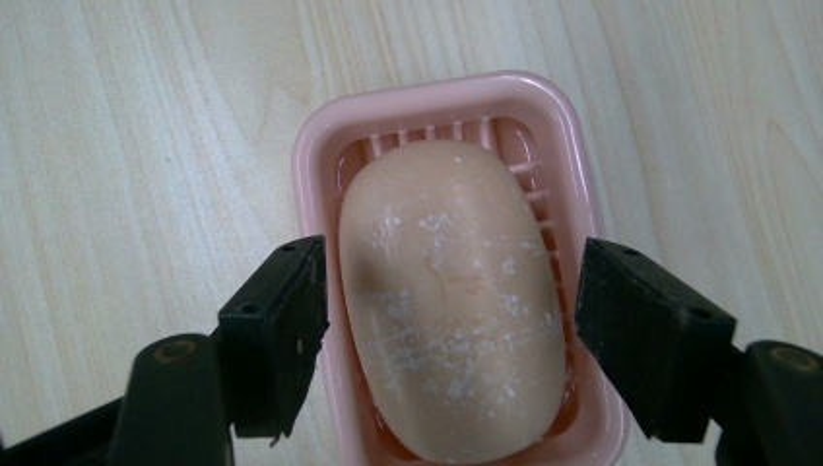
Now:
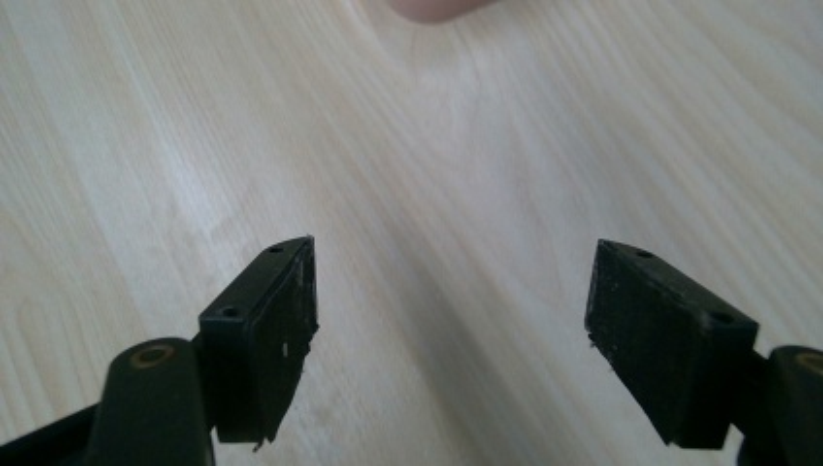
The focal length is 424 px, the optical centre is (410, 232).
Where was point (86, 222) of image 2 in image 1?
out of view
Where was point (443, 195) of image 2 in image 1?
out of view
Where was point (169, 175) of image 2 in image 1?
out of view
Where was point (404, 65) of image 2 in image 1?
out of view
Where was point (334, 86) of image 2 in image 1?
out of view
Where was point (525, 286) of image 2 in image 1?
out of view
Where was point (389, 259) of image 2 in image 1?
out of view
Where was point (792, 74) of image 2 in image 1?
out of view
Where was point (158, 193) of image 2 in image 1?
out of view
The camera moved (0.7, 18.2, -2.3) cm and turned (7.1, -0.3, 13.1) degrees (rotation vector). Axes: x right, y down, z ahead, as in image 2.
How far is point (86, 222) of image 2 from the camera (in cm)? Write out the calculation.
Match in image 1: out of view, so can't triangulate
Depth ~ 15.6 cm
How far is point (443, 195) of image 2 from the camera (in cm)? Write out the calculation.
Match in image 1: out of view, so can't triangulate
Depth ~ 15.6 cm
